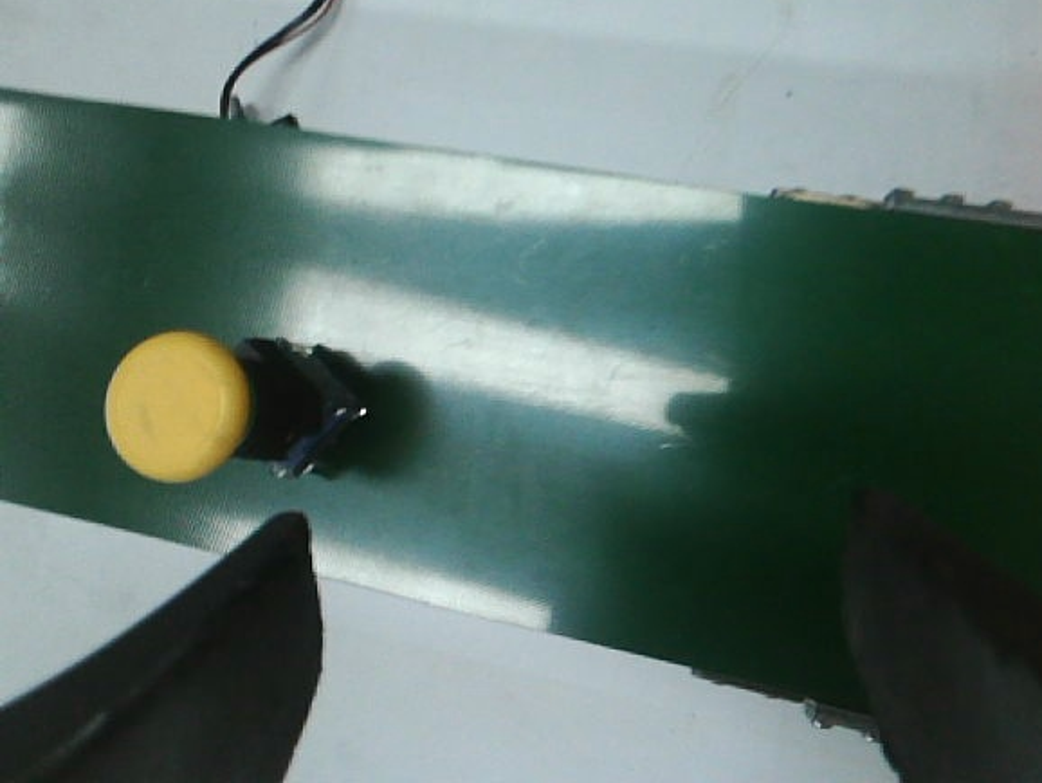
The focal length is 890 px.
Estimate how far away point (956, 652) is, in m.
0.085
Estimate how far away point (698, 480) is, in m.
0.267
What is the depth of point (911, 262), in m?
0.262
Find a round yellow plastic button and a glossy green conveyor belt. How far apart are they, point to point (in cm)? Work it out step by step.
Round yellow plastic button: at (177, 403), depth ≈ 21.1 cm
Glossy green conveyor belt: at (639, 386), depth ≈ 27.3 cm
Offset across the image ≈ 11.4 cm
Depth offset = 27.3 - 21.1 = 6.2 cm
Straight-line distance = √(offset across the image² + depth offset²) = √(11.4² + 6.2²) = 13.0 cm
